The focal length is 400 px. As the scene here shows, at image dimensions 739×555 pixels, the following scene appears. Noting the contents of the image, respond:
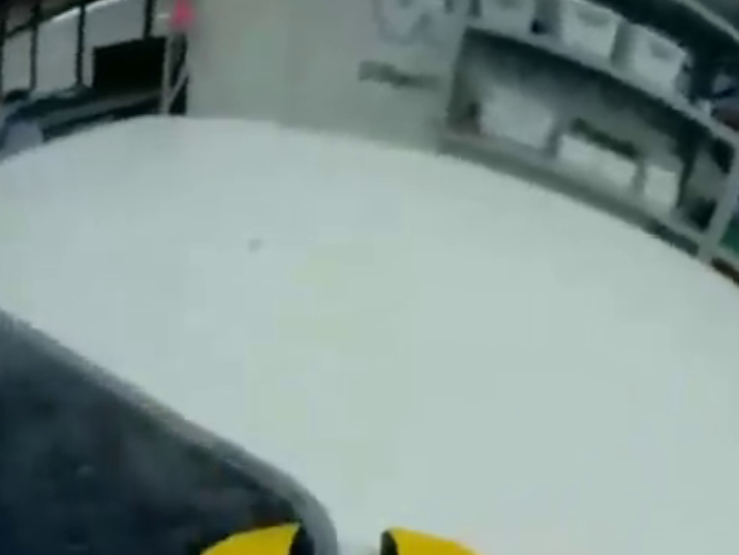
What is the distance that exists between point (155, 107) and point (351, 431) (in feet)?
9.270

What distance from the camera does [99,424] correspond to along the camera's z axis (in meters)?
0.121

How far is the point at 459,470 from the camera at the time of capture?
0.152 m

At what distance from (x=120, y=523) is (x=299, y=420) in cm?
8.6

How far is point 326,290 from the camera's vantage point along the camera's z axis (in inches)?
10.05

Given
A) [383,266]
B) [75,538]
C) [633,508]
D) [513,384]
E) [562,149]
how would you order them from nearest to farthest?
[75,538]
[633,508]
[513,384]
[383,266]
[562,149]

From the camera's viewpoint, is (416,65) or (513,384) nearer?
(513,384)

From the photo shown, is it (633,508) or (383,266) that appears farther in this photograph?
(383,266)

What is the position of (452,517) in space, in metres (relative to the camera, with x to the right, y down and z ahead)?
(0.034, 0.089, 0.132)

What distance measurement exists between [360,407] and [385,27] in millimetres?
2533

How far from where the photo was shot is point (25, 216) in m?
0.303

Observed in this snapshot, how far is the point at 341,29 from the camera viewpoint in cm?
217.5

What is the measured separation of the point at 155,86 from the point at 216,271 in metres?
2.760

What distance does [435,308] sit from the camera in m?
0.261

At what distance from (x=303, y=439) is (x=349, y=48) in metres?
2.558

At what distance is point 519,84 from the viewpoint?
2108 millimetres

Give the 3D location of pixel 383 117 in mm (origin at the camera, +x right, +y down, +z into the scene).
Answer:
(104, -997, 2377)

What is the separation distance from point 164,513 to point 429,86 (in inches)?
99.04

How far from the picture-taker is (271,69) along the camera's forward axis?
2320mm

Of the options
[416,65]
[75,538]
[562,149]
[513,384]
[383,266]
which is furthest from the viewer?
[416,65]

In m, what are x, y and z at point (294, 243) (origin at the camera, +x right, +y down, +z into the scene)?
(-0.057, -0.027, 0.310)

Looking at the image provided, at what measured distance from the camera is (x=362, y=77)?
2.294 m

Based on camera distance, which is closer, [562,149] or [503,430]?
[503,430]
